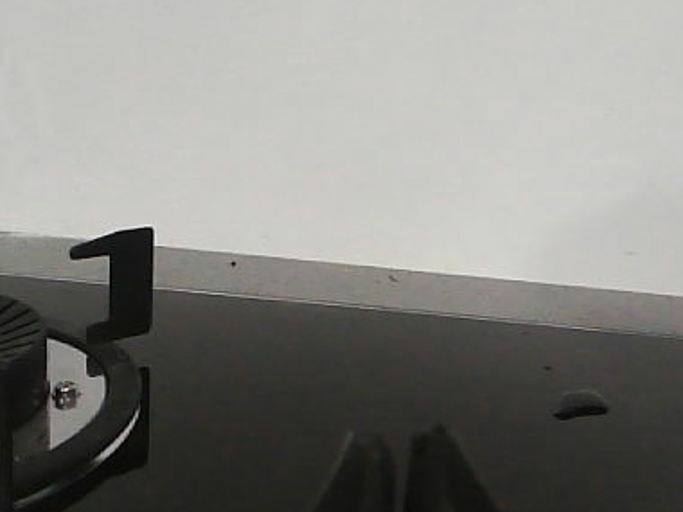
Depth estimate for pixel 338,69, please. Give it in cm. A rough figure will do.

Approximately 55 cm

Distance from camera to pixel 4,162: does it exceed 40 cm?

Yes

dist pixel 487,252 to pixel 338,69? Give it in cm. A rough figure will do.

Approximately 15 cm

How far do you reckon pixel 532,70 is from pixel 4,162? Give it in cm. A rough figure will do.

Approximately 34 cm

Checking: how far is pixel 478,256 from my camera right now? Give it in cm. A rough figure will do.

Approximately 58 cm

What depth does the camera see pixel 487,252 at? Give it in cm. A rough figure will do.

Approximately 58 cm

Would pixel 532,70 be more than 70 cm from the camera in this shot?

No

